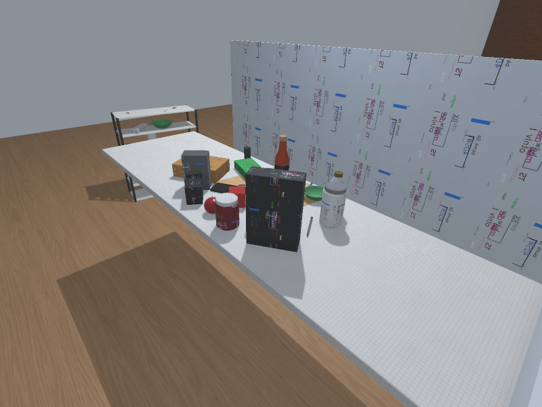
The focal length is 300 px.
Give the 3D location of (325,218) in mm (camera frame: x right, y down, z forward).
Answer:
(187, 52, 1023)

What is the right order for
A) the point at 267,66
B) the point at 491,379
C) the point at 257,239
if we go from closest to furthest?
the point at 491,379 → the point at 257,239 → the point at 267,66

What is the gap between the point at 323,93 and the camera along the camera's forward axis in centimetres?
153.8

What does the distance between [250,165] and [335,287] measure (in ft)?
2.57

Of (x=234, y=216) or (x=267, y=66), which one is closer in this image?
(x=234, y=216)

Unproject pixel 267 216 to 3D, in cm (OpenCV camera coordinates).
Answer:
(-1.1, 3.7, 87.8)

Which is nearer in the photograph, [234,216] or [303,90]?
[234,216]

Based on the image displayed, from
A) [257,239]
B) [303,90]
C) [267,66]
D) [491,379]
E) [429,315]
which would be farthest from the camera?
[267,66]

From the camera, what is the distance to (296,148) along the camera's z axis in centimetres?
180.4

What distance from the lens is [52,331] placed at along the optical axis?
1505 millimetres

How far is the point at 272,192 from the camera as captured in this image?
0.84 m

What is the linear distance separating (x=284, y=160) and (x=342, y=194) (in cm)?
32.0

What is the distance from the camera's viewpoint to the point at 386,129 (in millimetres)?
1354

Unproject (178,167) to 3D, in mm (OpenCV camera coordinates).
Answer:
(-414, -159, 1331)

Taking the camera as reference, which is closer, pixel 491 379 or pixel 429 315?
pixel 491 379

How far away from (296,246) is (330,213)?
185mm

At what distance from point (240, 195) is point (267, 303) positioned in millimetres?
850

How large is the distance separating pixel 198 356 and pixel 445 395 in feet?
3.75

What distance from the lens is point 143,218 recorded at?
2428 mm

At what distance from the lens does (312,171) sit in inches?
69.58

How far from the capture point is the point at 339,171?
3.469ft

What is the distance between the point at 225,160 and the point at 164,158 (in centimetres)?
38.0

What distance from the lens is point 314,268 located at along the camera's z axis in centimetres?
85.8
